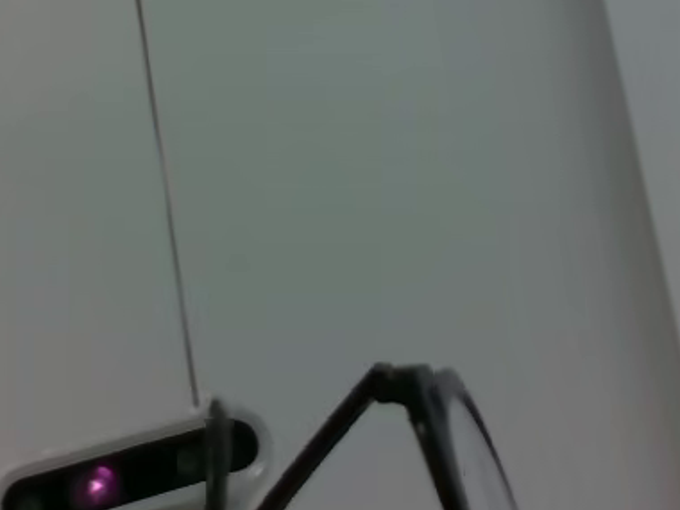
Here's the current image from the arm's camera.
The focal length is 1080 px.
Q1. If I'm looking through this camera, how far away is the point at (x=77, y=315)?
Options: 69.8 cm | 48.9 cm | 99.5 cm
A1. 69.8 cm

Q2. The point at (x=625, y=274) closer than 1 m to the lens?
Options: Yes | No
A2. Yes

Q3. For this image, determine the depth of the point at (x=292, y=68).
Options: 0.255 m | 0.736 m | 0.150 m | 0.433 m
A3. 0.736 m

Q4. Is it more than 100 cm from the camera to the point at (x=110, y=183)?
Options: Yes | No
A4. No

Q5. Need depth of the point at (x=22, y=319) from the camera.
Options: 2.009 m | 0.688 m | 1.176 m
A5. 0.688 m

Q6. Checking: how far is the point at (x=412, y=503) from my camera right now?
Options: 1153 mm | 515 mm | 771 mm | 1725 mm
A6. 771 mm

